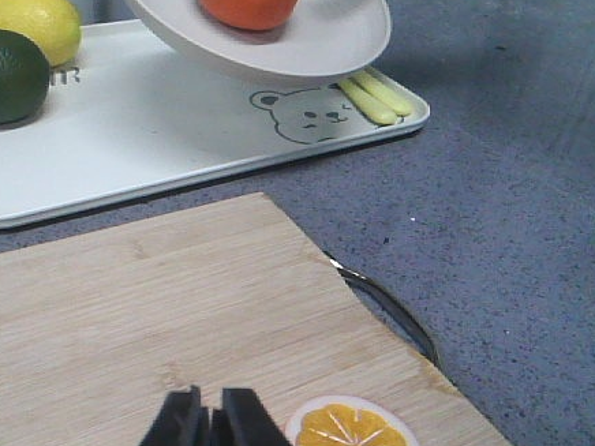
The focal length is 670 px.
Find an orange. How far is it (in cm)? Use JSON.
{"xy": [253, 6], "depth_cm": 42.4}
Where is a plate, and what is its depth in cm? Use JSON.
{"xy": [337, 30], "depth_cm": 47.0}
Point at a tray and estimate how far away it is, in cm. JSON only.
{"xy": [137, 122], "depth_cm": 51.4}
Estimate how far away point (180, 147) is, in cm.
48.8
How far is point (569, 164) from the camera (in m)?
0.510
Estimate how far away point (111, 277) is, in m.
0.362
